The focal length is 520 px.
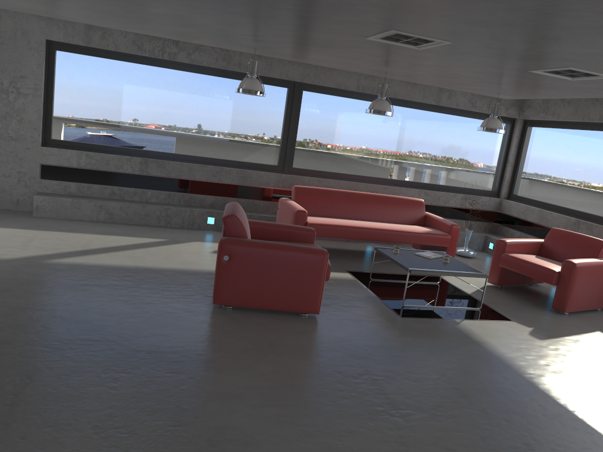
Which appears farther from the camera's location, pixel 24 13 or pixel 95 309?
pixel 24 13

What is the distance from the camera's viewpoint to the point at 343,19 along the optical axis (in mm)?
4081

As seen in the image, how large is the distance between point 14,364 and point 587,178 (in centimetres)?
812

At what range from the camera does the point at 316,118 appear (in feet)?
28.5

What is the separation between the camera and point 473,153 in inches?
379

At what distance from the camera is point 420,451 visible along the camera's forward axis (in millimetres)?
3107

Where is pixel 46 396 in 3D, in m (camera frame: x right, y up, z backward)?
(-1.52, -1.02, -3.11)

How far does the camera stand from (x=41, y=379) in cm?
330

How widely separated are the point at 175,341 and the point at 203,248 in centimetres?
297

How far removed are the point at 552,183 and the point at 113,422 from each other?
818 cm

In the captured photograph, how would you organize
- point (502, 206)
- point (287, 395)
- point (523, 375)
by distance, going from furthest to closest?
point (502, 206)
point (523, 375)
point (287, 395)

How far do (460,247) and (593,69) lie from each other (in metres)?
4.60

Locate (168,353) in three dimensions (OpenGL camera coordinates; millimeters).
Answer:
(-987, -948, -3883)

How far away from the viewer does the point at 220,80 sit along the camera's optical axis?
321 inches

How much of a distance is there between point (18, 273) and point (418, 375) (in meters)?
3.87

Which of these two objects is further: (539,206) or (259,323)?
(539,206)

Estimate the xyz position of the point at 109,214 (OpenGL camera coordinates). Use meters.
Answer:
(-2.83, 0.17, -7.69)

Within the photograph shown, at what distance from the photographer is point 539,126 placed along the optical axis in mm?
9208

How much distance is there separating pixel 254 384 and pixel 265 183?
5.25m

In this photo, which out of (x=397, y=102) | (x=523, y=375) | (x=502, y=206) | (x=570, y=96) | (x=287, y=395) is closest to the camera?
(x=287, y=395)

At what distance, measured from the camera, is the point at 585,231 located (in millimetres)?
7916

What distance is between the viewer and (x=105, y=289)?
4999 millimetres
